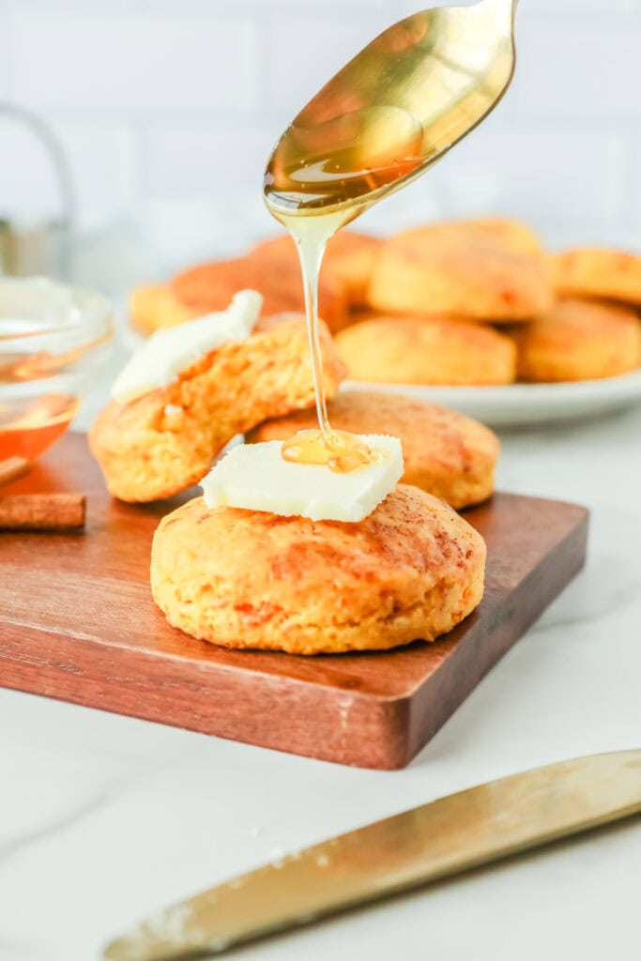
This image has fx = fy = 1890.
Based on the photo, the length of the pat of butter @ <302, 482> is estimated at forty-two millimetres.
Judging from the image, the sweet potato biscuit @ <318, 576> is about sixty-eight millimetres long.
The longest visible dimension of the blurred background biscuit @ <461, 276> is fifty-seven millimetres.
